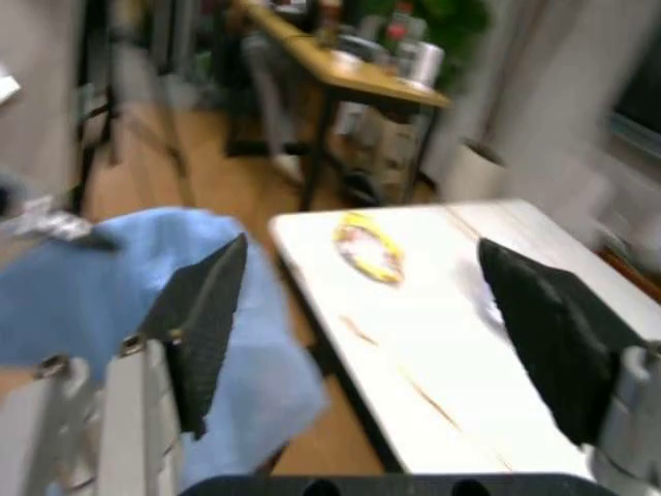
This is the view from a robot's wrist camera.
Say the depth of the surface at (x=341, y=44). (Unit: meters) 1.65 metres
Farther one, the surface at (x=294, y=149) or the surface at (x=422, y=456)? the surface at (x=294, y=149)
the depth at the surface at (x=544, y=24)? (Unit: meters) 2.25 metres
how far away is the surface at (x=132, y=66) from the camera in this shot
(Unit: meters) 2.64 metres
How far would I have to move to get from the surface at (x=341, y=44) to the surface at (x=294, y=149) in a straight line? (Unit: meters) 0.63 metres
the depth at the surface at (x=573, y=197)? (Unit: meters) 2.18 metres
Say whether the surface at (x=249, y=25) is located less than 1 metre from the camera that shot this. no
